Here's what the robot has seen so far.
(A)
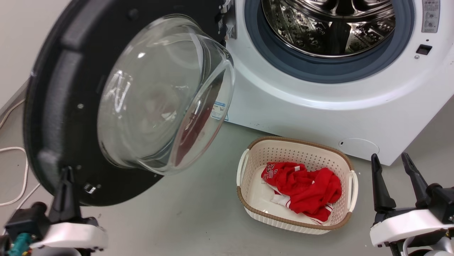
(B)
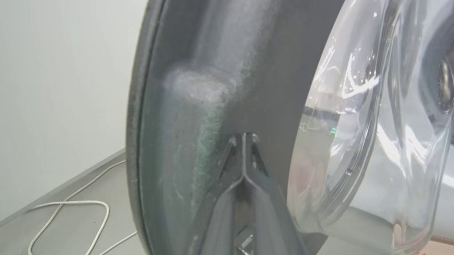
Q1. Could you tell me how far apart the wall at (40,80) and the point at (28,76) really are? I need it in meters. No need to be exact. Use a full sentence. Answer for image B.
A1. The wall at (40,80) and the point at (28,76) sit about 0.03 meters from each other.

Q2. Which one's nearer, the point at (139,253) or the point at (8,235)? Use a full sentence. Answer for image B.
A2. When the point at (139,253) and the point at (8,235) are compared by distance to the camera, the closer is the point at (139,253).

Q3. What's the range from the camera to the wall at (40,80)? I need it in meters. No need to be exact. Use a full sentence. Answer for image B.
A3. The distance from the camera to the wall at (40,80) comes out to 0.70 meters.

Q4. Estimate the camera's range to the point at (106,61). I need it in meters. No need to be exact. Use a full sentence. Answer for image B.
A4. Along the camera's viewing axis, the point at (106,61) is 0.80 meters out.

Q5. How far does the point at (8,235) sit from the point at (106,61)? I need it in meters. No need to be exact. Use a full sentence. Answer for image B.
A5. The direct distance between the point at (106,61) and the point at (8,235) works out to 0.64 meters.

